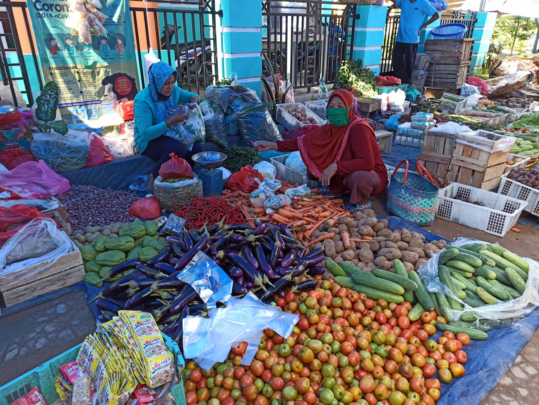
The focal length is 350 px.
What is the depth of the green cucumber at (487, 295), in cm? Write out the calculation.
Edges: (477, 287), (497, 302)
Physical span ≈ 18.4 cm
Apparent span = √((497 - 477)² + (302 - 287)²) = 25 px
Depth = focal length · physical span / apparent span = 350 · 18.4 / 25 = 257.6 cm
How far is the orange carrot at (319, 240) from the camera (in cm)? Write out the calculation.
Edges: (307, 243), (334, 234)
Physical span ≈ 27.7 cm
Apparent span = √((334 - 307)² + (243 - 234)²) = 28 px
Depth = focal length · physical span / apparent span = 350 · 27.7 / 28 = 346.2 cm
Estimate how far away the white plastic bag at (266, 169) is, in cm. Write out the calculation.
Edges: (257, 163), (275, 178)
Physical span ≈ 31.3 cm
Apparent span = √((275 - 257)² + (178 - 163)²) = 23 px
Depth = focal length · physical span / apparent span = 350 · 31.3 / 23 = 476.3 cm
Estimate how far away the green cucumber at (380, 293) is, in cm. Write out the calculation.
Edges: (352, 287), (403, 301)
Physical span ≈ 40.1 cm
Apparent span = √((403 - 352)² + (301 - 287)²) = 53 px
Depth = focal length · physical span / apparent span = 350 · 40.1 / 53 = 264.8 cm
